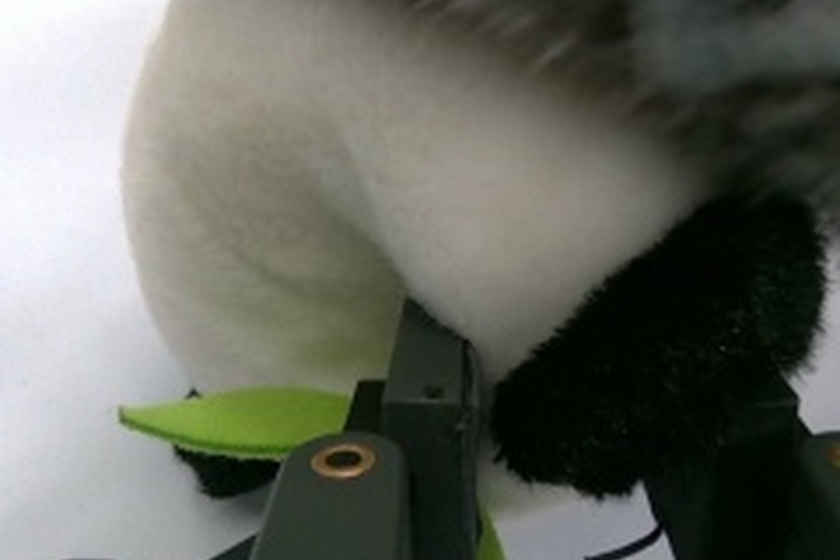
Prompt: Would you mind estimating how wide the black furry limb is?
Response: 1.9 centimeters

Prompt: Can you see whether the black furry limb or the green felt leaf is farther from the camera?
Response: the green felt leaf

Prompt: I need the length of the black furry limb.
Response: 4.0 centimeters

